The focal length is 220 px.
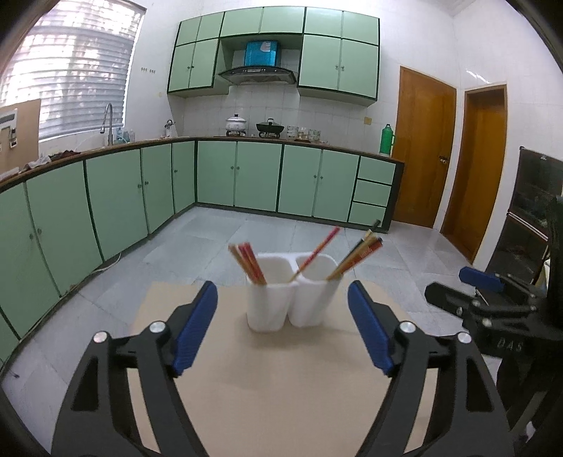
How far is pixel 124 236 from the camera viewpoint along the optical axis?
1.247 metres

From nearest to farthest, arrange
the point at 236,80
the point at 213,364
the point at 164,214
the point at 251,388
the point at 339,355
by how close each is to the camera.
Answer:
the point at 251,388
the point at 213,364
the point at 339,355
the point at 164,214
the point at 236,80

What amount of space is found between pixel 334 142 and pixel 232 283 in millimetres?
1980

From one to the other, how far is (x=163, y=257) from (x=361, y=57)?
2.497 metres

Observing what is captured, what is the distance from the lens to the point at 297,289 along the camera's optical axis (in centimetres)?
31.2

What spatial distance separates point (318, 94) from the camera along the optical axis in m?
1.982

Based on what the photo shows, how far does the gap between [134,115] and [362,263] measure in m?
2.547

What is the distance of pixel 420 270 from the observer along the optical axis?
151.8cm

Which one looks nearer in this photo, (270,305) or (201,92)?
(270,305)

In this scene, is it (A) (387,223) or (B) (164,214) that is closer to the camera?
(B) (164,214)

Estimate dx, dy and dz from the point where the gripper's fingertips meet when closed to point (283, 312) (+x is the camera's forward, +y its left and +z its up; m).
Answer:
(0.204, 0.000, -0.098)

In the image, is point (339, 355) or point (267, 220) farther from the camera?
point (267, 220)

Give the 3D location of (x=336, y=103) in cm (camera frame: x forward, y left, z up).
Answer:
(216.1, -62.3, 148.9)

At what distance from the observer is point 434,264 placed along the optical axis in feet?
5.350

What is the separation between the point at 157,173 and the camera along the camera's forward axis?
1516 mm

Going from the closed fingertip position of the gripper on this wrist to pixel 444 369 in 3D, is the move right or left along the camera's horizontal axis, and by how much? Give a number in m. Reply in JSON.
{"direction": "right", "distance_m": 0.074}

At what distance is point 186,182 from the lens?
80.40 inches

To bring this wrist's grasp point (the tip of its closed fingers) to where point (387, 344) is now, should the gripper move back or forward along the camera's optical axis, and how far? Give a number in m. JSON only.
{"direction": "back", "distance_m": 0.056}

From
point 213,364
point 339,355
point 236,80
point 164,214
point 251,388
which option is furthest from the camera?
point 236,80

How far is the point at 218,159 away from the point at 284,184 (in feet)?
2.424

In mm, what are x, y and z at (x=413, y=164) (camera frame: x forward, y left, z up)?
(2277, -1637, 837)

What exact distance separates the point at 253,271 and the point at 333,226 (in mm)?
2009

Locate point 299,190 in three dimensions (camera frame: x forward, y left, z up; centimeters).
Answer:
(210.2, -15.3, 39.8)

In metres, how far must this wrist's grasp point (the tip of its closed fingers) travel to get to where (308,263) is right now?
0.163

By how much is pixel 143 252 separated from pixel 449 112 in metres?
3.679

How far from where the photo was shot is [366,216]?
2.093 metres

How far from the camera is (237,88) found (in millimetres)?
2233
